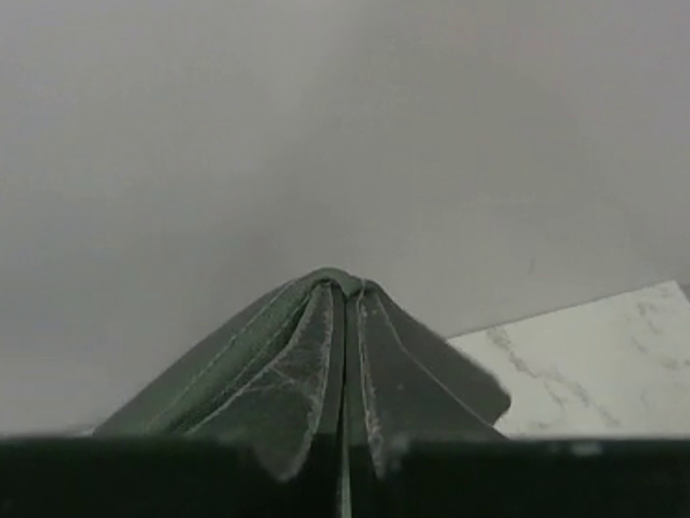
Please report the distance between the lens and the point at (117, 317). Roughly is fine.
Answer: 62cm
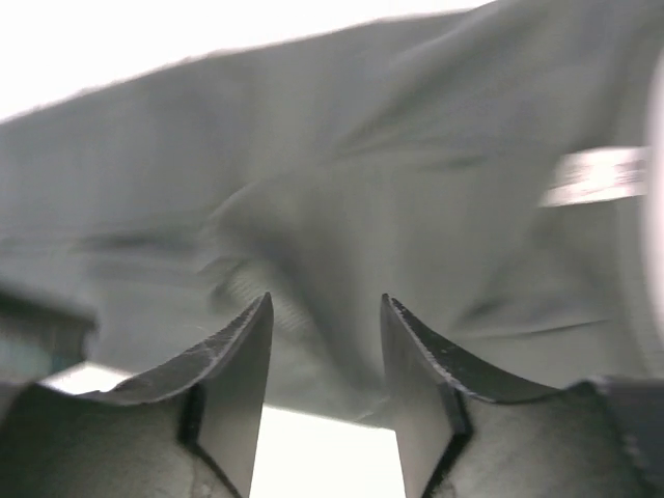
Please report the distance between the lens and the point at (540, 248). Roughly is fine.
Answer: 19cm
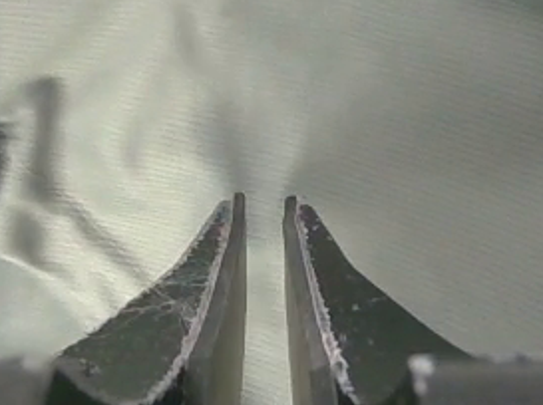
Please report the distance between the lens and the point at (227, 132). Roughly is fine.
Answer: 17cm
